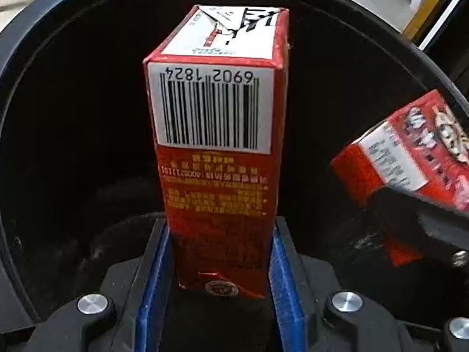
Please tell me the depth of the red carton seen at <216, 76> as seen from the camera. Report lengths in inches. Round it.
3 inches
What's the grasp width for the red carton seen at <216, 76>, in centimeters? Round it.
3 centimeters
